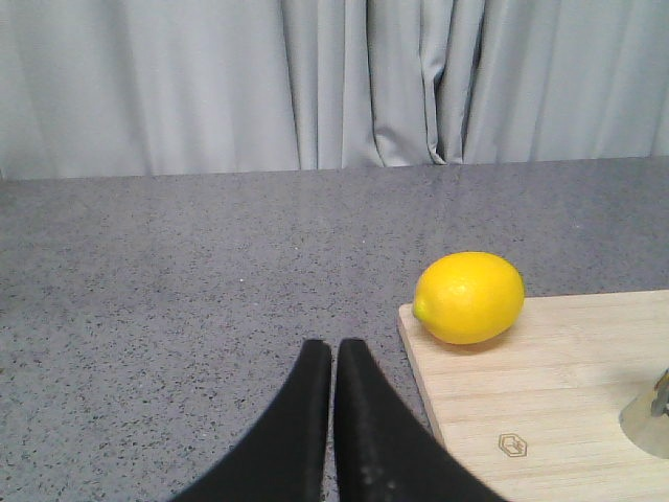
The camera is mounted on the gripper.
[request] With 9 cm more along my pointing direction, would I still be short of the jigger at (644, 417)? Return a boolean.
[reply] true
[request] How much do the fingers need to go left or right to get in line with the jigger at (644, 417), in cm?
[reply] right: 19.4 cm
